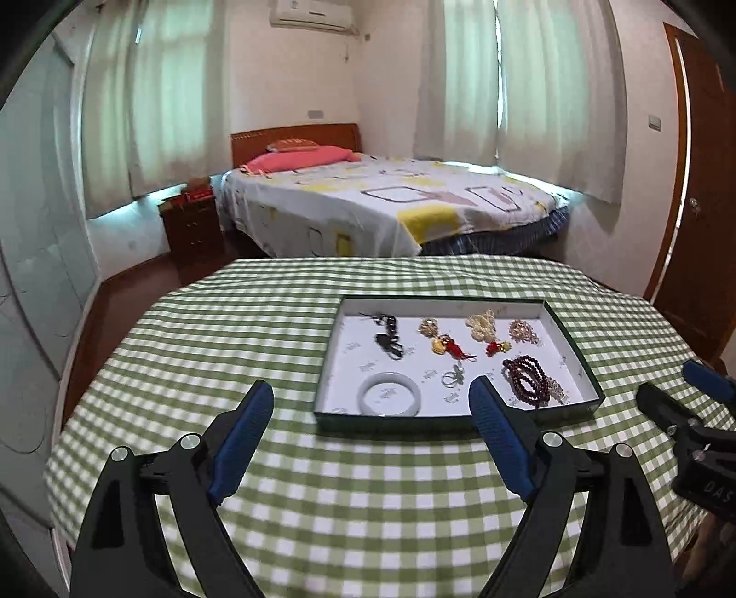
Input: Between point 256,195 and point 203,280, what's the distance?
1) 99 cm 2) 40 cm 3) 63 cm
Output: 1) 99 cm
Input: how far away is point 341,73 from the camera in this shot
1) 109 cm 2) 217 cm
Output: 2) 217 cm
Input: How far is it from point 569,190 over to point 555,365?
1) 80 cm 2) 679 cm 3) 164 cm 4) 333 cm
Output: 3) 164 cm
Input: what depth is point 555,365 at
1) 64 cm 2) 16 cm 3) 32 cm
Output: 3) 32 cm
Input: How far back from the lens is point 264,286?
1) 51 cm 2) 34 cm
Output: 1) 51 cm
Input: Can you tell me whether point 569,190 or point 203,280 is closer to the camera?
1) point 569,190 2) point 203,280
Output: 2) point 203,280
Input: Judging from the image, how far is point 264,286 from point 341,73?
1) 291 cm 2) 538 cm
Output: 1) 291 cm
